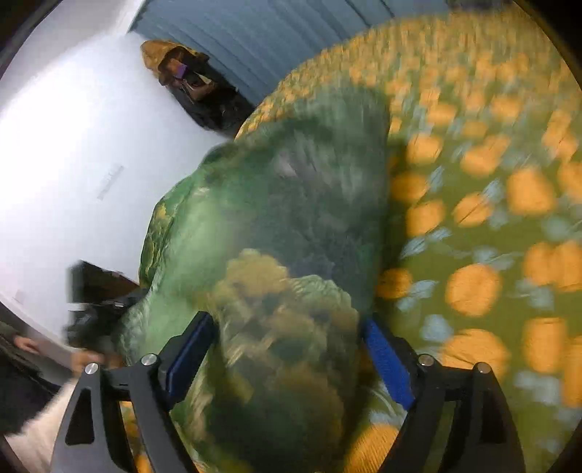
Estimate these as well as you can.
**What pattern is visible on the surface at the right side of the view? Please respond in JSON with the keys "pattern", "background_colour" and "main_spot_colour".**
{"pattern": "spots", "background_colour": "green", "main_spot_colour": "orange-yellow"}

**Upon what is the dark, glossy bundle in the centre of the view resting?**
The dark, glossy bundle is resting on a fabric-like surface.

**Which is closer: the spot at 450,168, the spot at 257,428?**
the spot at 257,428

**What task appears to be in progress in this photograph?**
A gripper appears to be handling a bunched piece of soft, shiny material.

